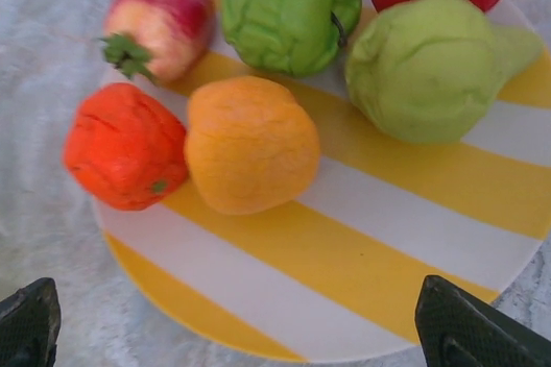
<question>Would the gripper have to move left to line up with the plate at (311,279)? Yes or no?</question>
<answer>No</answer>
<question>If the gripper's fingertips can go 20 centimetres, is the orange fruit at (253,152) close enough to reach in a straight line? Yes or no?</question>
<answer>Yes</answer>
<question>Would the fingertips stop short of the plate at (311,279) with the gripper advancing 20 centimetres? Yes or no?</question>
<answer>No</answer>
